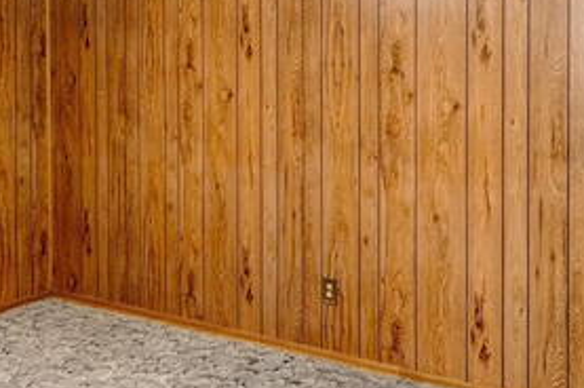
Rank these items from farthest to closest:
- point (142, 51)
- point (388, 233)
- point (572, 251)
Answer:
point (142, 51)
point (388, 233)
point (572, 251)

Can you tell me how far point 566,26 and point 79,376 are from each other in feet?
8.62

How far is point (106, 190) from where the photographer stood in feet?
14.1

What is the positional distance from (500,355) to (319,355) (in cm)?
92

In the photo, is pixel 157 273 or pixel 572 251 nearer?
pixel 572 251

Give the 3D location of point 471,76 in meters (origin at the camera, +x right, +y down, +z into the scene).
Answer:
(0.77, -0.50, 2.91)

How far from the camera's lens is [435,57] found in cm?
299

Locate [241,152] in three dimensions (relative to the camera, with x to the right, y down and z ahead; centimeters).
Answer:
(-26, -22, 369)

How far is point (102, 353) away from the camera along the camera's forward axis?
3.61 m

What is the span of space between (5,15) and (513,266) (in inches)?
128

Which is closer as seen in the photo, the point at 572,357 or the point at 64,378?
the point at 572,357

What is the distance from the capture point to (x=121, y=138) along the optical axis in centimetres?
419

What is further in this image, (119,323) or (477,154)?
(119,323)

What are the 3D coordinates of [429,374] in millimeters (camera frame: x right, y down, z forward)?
(618, 802, 3147)

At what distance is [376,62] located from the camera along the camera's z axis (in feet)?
10.4

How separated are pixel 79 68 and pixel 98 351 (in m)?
1.74

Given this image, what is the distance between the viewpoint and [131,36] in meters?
4.07

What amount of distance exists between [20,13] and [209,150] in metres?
1.57

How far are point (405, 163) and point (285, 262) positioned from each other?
2.81 ft

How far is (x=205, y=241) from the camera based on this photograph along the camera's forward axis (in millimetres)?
3878

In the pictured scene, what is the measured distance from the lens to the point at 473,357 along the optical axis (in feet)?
9.91

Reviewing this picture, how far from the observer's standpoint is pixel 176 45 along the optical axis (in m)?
3.87

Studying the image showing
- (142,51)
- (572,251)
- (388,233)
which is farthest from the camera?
(142,51)
